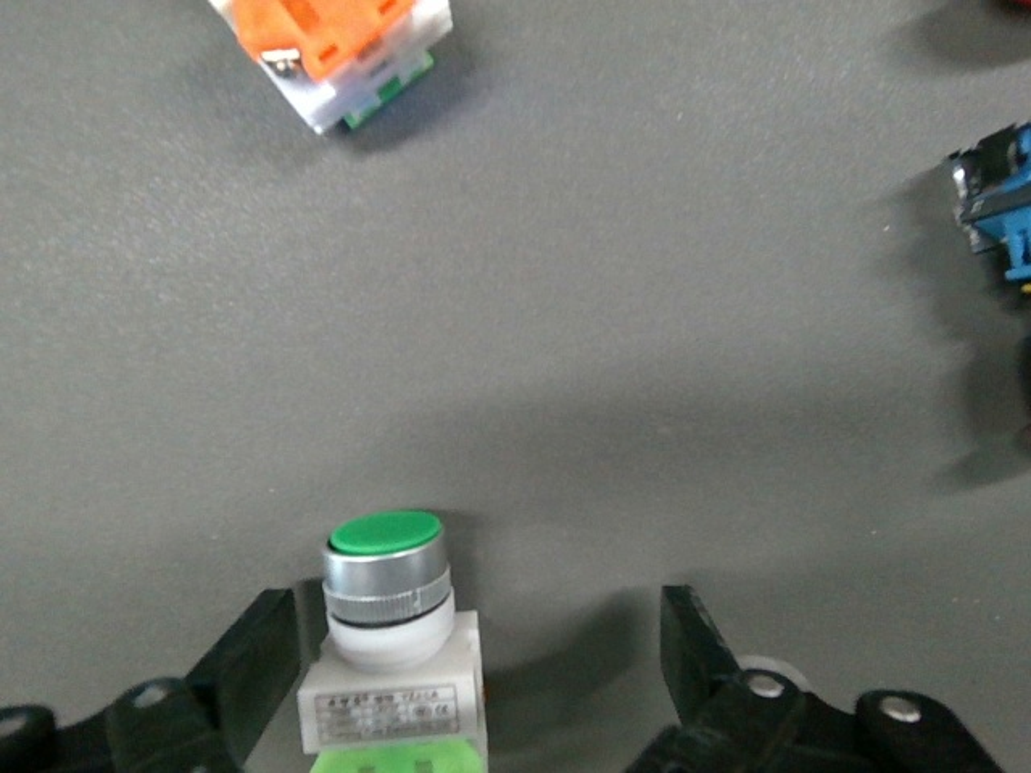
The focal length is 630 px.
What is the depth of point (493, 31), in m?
0.14
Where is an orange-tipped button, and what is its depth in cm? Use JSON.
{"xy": [331, 31], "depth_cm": 11.5}
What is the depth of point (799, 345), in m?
0.15
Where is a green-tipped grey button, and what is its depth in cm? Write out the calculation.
Pixel: (389, 572)
Edges: (324, 567), (448, 567)
Span in the image = 448 - 324 = 124 px
Physical span ≈ 2.7 cm
Distance = focal length * physical span / span in the image = 630 * 2.7 / 124 = 13.7 cm
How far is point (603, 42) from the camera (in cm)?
14.3
